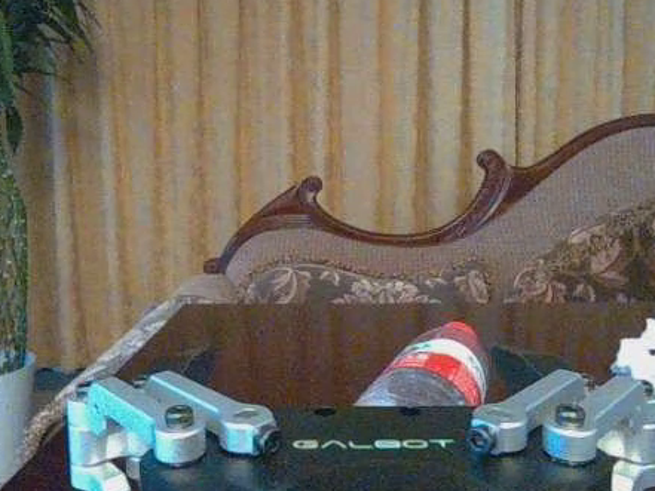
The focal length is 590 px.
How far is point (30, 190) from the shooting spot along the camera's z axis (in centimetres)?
234.4

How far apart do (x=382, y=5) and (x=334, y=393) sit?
2078 mm

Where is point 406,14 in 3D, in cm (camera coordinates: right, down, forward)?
(30.6, -90.3, 223.3)

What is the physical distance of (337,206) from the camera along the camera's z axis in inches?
93.17

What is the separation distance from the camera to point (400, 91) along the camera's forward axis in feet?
7.48

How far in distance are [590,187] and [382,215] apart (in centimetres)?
84.0

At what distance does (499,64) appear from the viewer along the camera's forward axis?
87.37 inches

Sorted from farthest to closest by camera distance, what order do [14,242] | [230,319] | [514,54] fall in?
[514,54] > [14,242] > [230,319]

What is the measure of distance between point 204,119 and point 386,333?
1927 millimetres

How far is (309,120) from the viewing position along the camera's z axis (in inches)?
90.79

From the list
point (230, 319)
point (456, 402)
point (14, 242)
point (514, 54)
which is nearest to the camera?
point (456, 402)

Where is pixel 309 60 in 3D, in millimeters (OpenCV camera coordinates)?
(-70, -731, 2266)

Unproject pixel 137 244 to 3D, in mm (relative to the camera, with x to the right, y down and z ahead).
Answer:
(-788, -8, 2418)

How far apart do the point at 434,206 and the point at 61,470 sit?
6.866 ft

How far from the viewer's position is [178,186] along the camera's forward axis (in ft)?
7.83

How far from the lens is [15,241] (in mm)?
1793

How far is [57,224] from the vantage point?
2357 millimetres

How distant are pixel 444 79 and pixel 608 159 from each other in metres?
0.73

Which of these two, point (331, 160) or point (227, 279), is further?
point (331, 160)

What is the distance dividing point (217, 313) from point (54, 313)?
2056 mm

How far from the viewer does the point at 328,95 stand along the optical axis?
2.29 meters

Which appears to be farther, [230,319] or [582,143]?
[582,143]

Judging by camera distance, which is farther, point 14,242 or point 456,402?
point 14,242
